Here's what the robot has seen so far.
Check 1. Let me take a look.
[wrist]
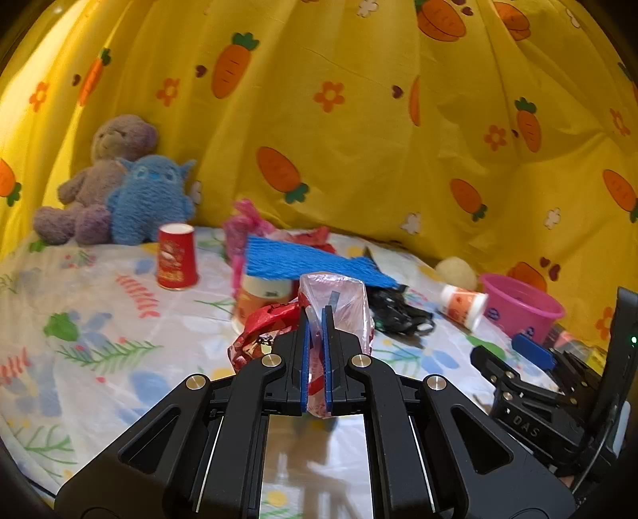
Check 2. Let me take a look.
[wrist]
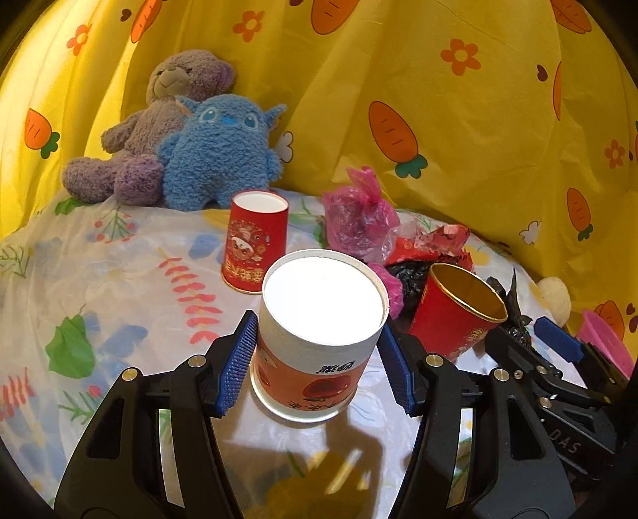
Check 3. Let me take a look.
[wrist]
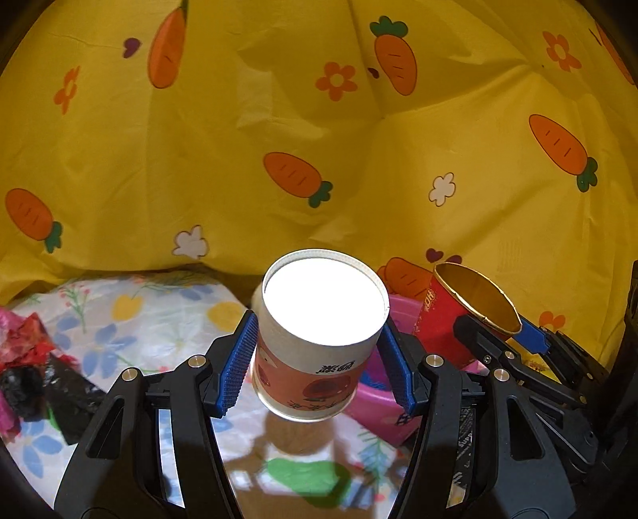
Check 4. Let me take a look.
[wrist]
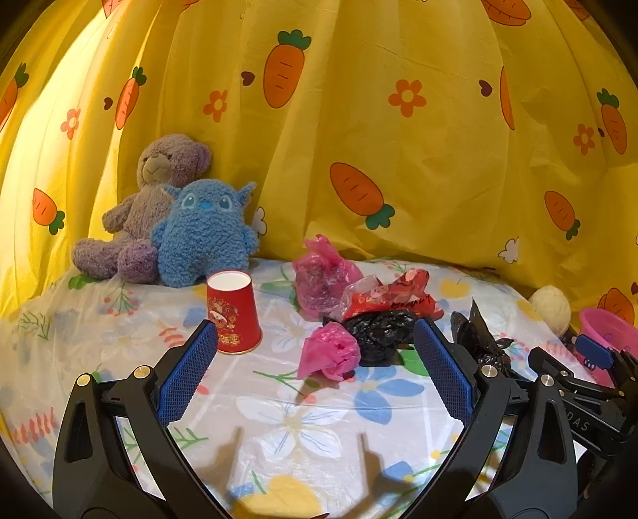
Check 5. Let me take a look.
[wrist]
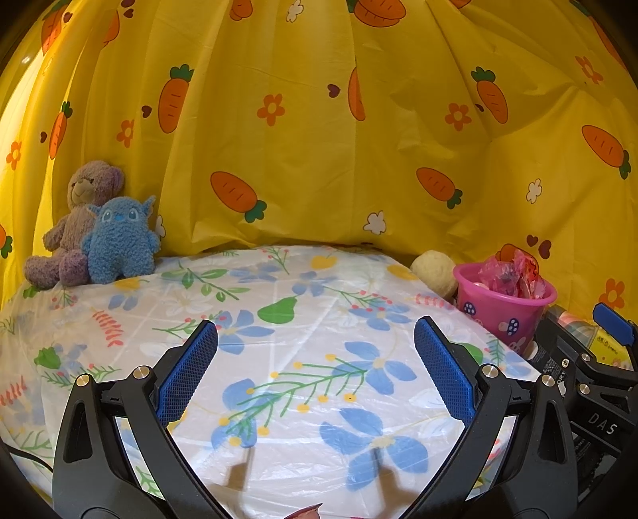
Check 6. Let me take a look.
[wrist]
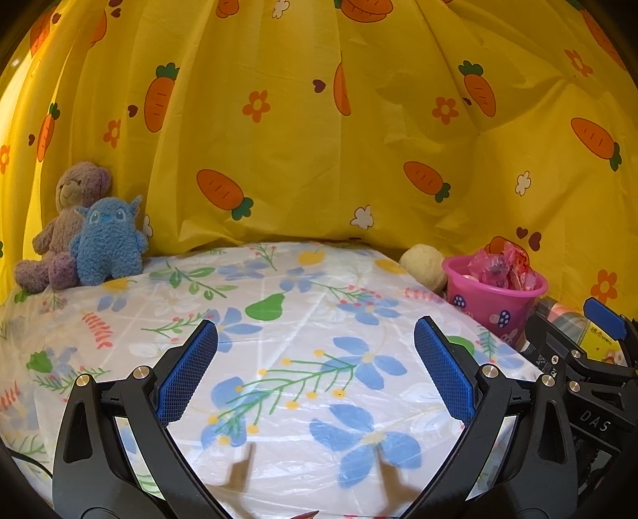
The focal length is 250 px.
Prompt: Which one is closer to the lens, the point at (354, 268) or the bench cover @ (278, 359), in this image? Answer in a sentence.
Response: Comparing the point at (354, 268) and the bench cover @ (278, 359), the smaller distance from the camera belongs to the bench cover @ (278, 359).

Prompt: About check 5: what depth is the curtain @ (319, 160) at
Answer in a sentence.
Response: The curtain @ (319, 160) sits 504 millimetres from the camera.

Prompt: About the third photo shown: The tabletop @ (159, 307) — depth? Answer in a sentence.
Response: The camera sees the tabletop @ (159, 307) at a depth of 319 millimetres.

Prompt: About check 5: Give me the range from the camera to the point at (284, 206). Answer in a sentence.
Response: The distance from the camera to the point at (284, 206) comes out to 581 millimetres.

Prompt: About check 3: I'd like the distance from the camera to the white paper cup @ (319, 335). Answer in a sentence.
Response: The white paper cup @ (319, 335) is at a depth of 83 millimetres.

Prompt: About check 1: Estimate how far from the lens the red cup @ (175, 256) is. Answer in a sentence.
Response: The red cup @ (175, 256) sits 296 millimetres from the camera.

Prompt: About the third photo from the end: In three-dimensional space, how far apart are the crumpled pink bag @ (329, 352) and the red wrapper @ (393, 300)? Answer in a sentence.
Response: The vector from the crumpled pink bag @ (329, 352) to the red wrapper @ (393, 300) has a length of 97 millimetres.

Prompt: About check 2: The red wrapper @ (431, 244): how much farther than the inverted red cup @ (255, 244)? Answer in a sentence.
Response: The front-to-back separation from the inverted red cup @ (255, 244) back to the red wrapper @ (431, 244) is 36 millimetres.

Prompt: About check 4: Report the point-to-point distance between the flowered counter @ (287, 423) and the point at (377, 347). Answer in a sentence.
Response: In the real scene, the flowered counter @ (287, 423) and the point at (377, 347) are separated by 124 millimetres, point to point.

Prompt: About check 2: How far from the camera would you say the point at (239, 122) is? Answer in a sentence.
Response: In camera coordinates, the point at (239, 122) has a depth of 312 millimetres.

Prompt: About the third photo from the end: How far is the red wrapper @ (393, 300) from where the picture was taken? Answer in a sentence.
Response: The camera sees the red wrapper @ (393, 300) at a depth of 262 millimetres.

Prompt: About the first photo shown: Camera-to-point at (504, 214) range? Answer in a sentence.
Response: The depth of the point at (504, 214) is 624 millimetres.

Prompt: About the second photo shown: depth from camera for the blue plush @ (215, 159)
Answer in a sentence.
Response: The camera sees the blue plush @ (215, 159) at a depth of 300 millimetres.

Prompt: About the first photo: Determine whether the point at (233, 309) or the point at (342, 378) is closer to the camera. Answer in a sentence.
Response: Of the point at (233, 309) and the point at (342, 378), the one in front from the camera's view is the point at (342, 378).

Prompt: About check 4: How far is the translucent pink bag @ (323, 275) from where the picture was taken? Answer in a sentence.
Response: The translucent pink bag @ (323, 275) is at a depth of 333 millimetres.

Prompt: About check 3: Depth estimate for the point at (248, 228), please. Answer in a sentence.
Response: The point at (248, 228) sits 461 millimetres from the camera.

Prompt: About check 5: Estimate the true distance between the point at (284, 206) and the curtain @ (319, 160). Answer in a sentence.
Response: The distance of the point at (284, 206) from the curtain @ (319, 160) is about 146 millimetres.

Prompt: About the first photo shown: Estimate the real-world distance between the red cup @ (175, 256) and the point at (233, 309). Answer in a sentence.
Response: The straight-line distance between the red cup @ (175, 256) and the point at (233, 309) is 110 millimetres.

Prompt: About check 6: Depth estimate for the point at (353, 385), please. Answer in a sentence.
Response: The camera sees the point at (353, 385) at a depth of 238 millimetres.

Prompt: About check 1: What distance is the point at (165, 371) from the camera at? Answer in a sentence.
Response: In camera coordinates, the point at (165, 371) has a depth of 180 millimetres.

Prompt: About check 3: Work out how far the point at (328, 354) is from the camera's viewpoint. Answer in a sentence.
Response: The distance from the camera to the point at (328, 354) is 82 millimetres.

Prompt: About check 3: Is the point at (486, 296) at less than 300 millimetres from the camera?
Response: Yes

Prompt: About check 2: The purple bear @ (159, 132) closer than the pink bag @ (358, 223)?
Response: No

